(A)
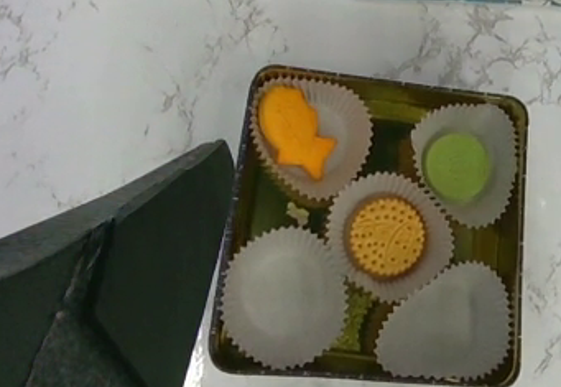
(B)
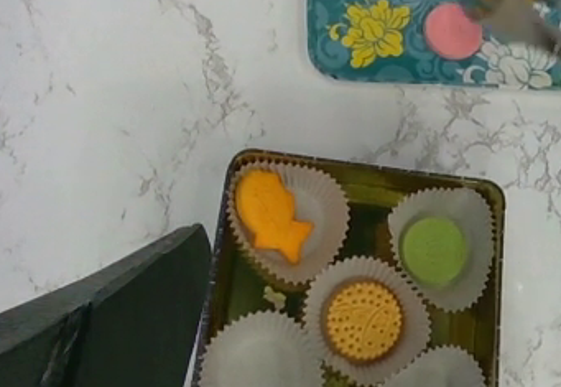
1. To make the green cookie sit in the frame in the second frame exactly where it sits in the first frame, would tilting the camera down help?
yes
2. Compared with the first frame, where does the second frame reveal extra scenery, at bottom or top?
top
